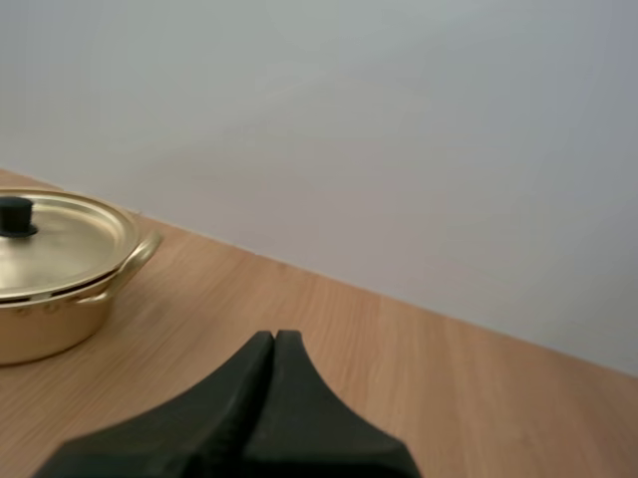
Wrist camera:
Query: Between the spot at 190,415 and the spot at 223,100, how much farther out is the latter? Give it in meters. Round it. Just the number.
Result: 0.37
Query: Determine whether the spot at 194,80 is positioned farther from the camera than the spot at 5,320. Reply YES or NO.
Result: YES
Query: Check whether the distance from the camera to the spot at 178,138 is below 0.6m. Reply YES or NO.
Result: YES
